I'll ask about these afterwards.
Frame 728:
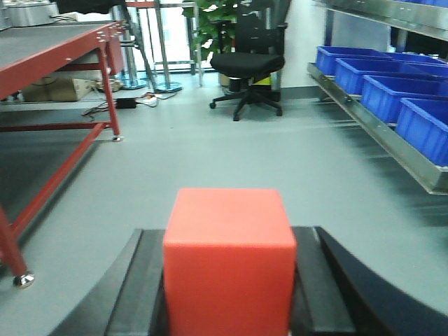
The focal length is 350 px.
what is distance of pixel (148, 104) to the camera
From the viewpoint of this photo, pixel (148, 104) is 10.7 ft away.
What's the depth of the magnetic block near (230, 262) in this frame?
The camera sees the magnetic block near (230, 262) at a depth of 0.3 ft.
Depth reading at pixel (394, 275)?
Pixel (394, 275) sits 4.4 ft from the camera.
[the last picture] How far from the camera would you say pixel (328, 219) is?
Seen from the camera, pixel (328, 219) lies at a depth of 5.4 ft.
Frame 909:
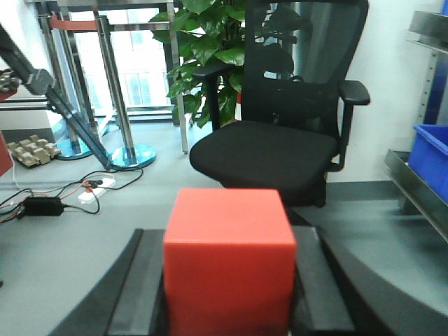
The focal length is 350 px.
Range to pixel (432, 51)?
The image puts pixel (432, 51) at a depth of 4.3 ft.
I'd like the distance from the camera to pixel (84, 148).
The depth of pixel (84, 148) is 7.6 ft.
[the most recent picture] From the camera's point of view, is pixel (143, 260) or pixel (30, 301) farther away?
Looking at pixel (30, 301) and pixel (143, 260), the one further back is pixel (30, 301).
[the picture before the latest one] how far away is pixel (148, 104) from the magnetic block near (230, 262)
The actual distance between the magnetic block near (230, 262) and pixel (148, 104) is close to 10.9 ft.
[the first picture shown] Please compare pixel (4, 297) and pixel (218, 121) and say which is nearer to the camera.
Of the two, pixel (4, 297) and pixel (218, 121), the one nearest the camera is pixel (4, 297).
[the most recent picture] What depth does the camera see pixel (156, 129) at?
The range from the camera to pixel (156, 129) is 8.7 ft.
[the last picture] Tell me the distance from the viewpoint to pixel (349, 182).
Relative to the camera, pixel (349, 182) sits at a depth of 5.4 ft.
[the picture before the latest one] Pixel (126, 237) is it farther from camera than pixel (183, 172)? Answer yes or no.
no
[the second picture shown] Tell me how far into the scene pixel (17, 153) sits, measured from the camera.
Measured from the camera, pixel (17, 153) is 7.3 ft away.
